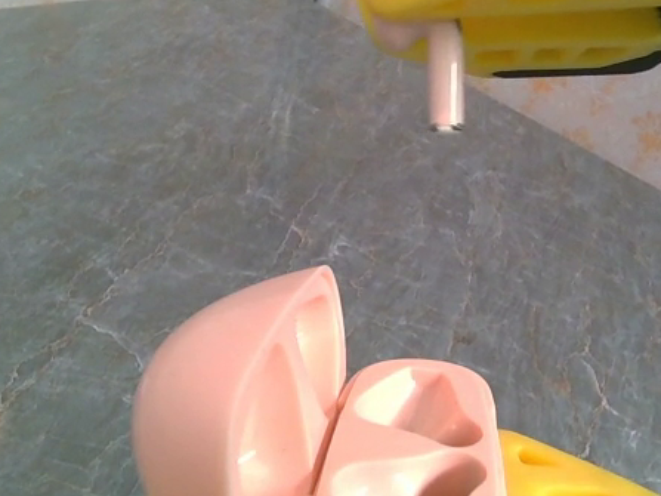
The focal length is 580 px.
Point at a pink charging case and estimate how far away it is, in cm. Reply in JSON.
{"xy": [404, 484], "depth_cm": 6.1}
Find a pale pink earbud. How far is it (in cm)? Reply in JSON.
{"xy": [445, 85], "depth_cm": 10.2}
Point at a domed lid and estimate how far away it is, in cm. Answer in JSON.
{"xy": [234, 418], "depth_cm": 4.9}
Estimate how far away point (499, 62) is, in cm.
12.9
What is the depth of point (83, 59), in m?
0.462
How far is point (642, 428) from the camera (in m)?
0.339
